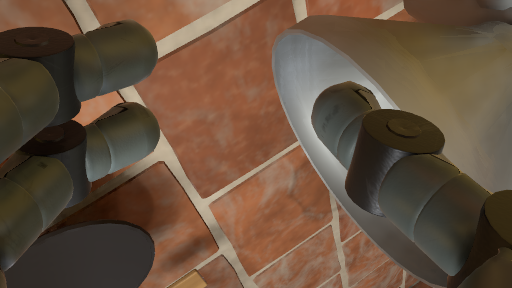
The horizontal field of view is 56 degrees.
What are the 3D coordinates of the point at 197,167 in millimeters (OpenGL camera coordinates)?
(-79, -32, -646)

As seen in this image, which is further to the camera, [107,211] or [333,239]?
[333,239]

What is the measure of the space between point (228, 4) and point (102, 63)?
1.385 feet

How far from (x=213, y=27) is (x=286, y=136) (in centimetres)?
24.3

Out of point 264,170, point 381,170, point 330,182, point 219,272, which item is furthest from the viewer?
point 219,272

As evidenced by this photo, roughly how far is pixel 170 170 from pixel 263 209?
0.236 m

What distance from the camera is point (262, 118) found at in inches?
25.71

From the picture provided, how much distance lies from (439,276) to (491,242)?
21.7 centimetres

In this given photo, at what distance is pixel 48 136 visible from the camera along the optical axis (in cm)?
10.9

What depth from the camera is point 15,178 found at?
9.7 cm

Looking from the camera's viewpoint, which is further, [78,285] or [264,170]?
[264,170]

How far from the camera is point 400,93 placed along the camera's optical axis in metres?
0.196

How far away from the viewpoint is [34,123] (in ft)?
0.295

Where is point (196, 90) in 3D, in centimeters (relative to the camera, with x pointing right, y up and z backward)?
(-6.9, 6.2, -55.5)

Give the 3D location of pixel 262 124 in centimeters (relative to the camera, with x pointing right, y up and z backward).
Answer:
(0.9, 2.7, -66.1)

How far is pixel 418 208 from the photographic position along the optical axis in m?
0.094

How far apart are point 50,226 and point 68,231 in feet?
0.346

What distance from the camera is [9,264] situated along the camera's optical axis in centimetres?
9.3

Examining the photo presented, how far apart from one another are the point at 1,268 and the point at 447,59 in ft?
0.645

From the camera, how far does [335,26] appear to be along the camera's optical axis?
22.4 centimetres

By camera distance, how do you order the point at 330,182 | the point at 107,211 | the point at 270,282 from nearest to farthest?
1. the point at 330,182
2. the point at 107,211
3. the point at 270,282

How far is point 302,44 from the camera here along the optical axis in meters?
0.296

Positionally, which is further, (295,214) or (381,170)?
(295,214)
